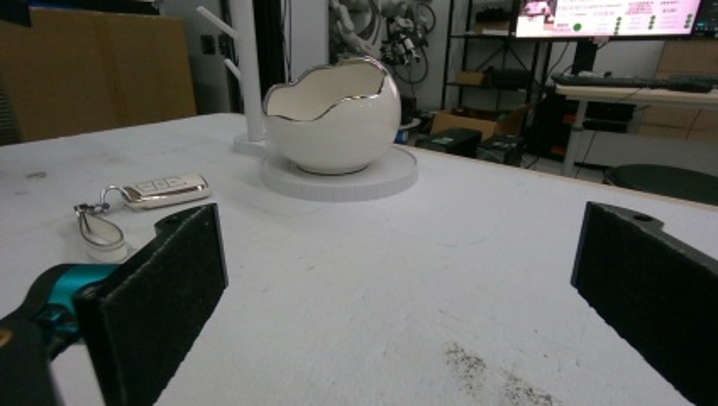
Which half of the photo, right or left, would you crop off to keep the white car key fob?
Right.
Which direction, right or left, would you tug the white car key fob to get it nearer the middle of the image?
Right.
